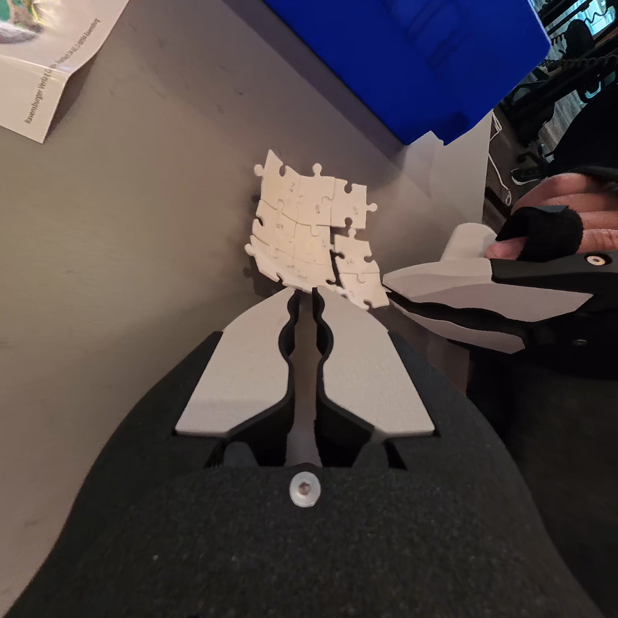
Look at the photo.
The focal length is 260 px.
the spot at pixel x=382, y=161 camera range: 22.0 cm
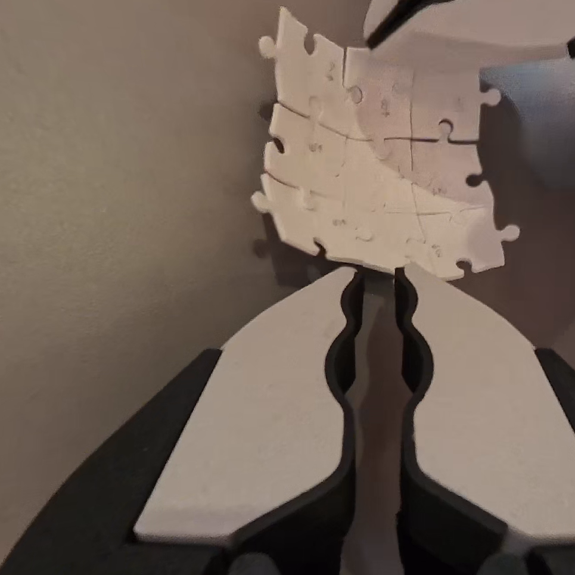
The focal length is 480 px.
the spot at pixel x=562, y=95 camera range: 20.1 cm
